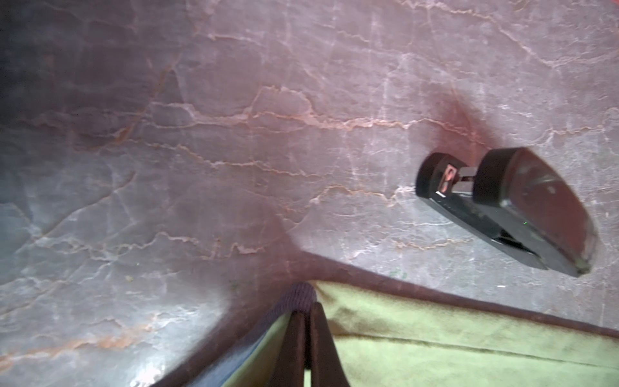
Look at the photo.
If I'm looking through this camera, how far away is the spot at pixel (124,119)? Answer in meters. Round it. 0.10 meters
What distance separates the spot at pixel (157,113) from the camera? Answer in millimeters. 104 millimeters
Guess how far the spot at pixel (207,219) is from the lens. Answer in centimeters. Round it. 11 centimeters
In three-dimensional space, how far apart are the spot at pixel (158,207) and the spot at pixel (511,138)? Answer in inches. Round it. 9 inches
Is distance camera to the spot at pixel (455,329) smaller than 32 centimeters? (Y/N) Y
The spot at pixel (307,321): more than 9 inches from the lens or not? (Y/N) N
